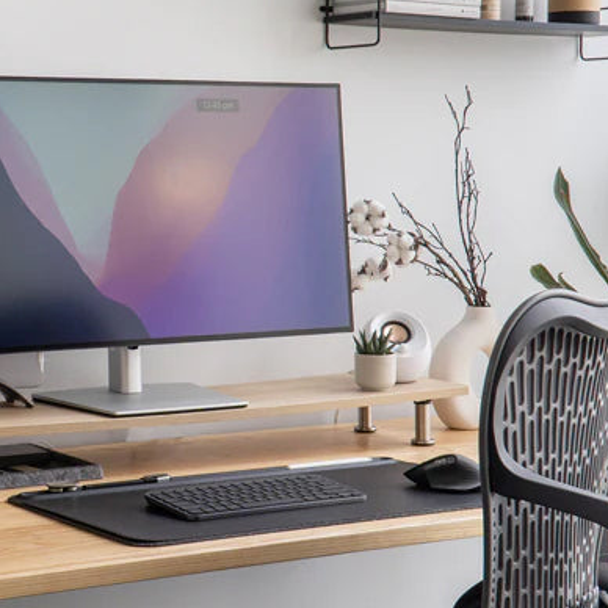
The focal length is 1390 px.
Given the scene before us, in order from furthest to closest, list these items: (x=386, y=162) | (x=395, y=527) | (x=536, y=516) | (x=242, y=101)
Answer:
(x=386, y=162) → (x=242, y=101) → (x=395, y=527) → (x=536, y=516)

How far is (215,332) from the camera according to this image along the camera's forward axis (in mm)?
2302

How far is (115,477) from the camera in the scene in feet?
7.12

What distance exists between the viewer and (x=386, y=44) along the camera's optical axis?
2.78 m

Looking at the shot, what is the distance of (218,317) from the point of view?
2300 mm

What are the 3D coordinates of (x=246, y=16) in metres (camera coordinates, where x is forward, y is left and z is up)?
(2.61, 0.11, 0.54)

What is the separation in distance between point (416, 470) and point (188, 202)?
571mm

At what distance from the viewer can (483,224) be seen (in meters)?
2.93

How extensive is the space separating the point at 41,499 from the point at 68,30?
878mm

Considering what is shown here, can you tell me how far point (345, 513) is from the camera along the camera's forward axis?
1922 millimetres

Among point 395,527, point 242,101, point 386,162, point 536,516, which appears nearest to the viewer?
point 536,516

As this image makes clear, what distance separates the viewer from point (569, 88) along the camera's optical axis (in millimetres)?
3043

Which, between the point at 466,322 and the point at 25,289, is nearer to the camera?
the point at 25,289

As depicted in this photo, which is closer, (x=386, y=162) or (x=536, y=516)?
(x=536, y=516)

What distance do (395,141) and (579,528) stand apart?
1319 mm

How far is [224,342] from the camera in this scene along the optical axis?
2.64m

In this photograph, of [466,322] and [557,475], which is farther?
[466,322]

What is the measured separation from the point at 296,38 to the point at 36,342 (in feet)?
2.89

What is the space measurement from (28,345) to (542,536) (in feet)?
2.95

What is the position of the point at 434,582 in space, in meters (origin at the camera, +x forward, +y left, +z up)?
(2.91, -0.27, -0.58)

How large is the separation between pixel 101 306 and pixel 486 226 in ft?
3.42

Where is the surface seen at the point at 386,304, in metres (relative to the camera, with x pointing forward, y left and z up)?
(2.81, -0.17, 0.00)

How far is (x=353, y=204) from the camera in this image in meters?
2.68
